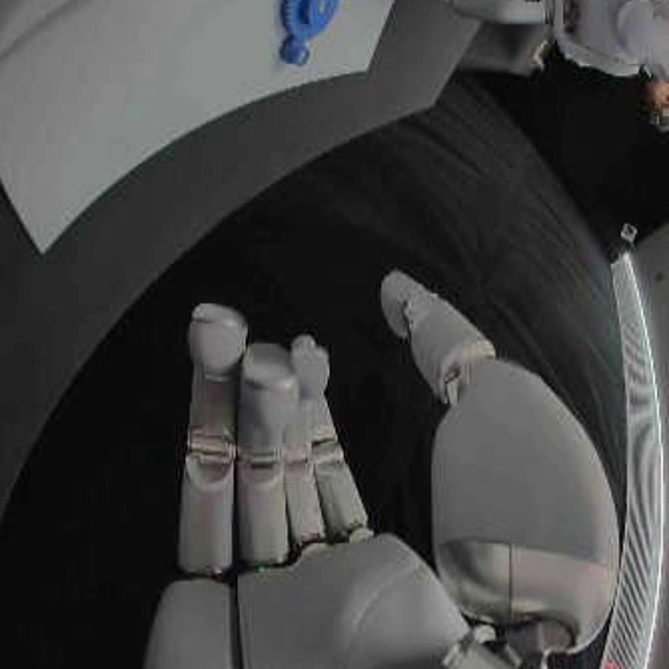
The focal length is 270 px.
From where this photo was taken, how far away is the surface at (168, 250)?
Estimated at 260 mm.
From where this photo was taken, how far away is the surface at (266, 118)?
Estimated at 262 mm.
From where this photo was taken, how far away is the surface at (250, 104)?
Estimated at 228 mm.
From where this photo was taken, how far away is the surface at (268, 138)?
Estimated at 288 mm.
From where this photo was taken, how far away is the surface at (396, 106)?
Estimated at 498 mm.
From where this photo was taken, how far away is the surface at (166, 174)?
Estimated at 200 mm.
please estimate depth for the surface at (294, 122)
Approximately 306 mm.
